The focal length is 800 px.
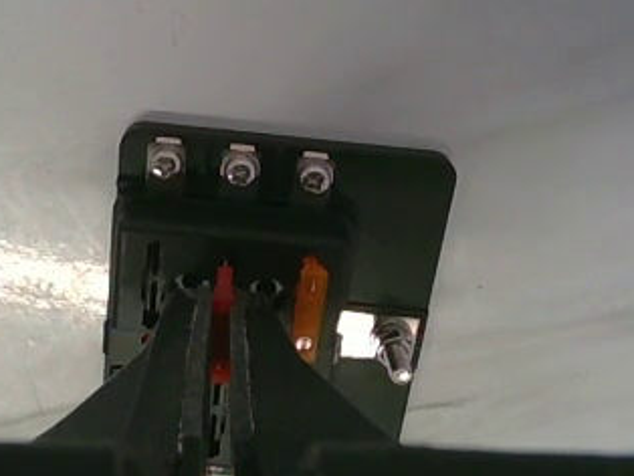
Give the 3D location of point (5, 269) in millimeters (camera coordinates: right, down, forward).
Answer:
(-70, 7, 173)

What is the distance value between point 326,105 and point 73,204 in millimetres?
58

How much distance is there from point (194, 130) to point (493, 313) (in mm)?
81

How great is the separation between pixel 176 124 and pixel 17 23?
0.038m

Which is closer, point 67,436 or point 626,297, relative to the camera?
point 67,436

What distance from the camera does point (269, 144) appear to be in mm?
164

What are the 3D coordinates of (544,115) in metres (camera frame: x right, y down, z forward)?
(0.047, -0.026, 0.171)

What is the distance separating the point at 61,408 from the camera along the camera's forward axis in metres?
0.189

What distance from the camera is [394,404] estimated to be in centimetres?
19.1

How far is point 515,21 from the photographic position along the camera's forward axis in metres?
0.162

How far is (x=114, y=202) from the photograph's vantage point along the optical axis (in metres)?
0.169

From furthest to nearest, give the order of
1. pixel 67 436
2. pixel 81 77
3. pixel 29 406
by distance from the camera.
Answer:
1. pixel 29 406
2. pixel 81 77
3. pixel 67 436

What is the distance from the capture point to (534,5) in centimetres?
16.1

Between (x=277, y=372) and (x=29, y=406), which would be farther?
(x=29, y=406)

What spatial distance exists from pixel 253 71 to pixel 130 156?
0.031 meters

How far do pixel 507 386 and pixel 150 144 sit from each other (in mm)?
104

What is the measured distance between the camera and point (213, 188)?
0.165 m

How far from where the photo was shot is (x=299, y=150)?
0.165 metres

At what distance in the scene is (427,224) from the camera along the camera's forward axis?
0.570 ft

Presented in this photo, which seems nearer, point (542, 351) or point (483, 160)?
point (483, 160)

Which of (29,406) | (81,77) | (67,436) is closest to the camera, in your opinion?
(67,436)

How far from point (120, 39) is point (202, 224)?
41 millimetres

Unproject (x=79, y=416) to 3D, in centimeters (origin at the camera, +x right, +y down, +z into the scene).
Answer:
(-2.6, 1.9, 8.4)
